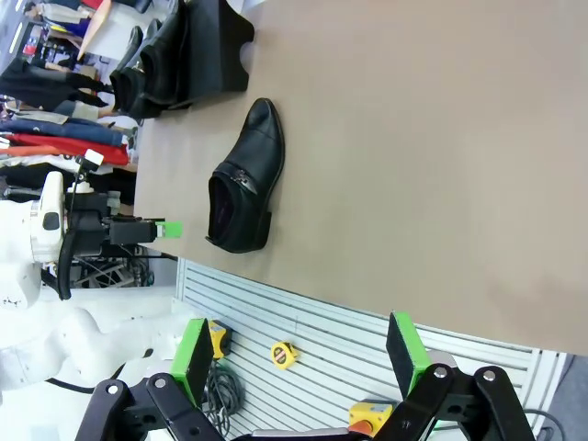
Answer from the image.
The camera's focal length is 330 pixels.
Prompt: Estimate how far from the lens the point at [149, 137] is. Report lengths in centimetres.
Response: 94.4 centimetres

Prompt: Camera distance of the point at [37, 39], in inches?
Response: 145.4 inches

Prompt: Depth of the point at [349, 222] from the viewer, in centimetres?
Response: 47.4 centimetres

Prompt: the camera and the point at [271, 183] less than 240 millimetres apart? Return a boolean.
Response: False

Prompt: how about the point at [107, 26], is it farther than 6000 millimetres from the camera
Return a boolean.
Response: False

